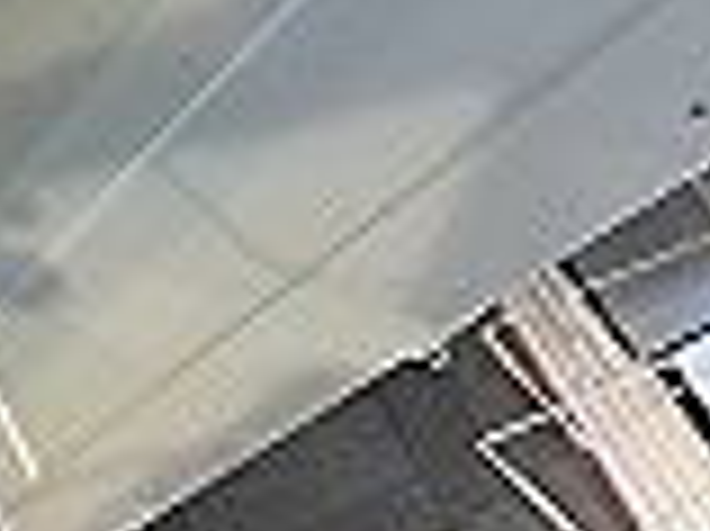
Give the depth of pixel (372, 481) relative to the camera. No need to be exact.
1.72 m
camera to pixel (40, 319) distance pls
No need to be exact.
0.85 m
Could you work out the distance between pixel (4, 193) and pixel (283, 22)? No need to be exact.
0.40 m
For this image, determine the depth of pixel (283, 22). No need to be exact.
0.69 m
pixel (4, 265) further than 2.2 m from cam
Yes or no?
No
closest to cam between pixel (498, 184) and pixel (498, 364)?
Pixel (498, 184)
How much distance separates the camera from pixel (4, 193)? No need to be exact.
0.87 m
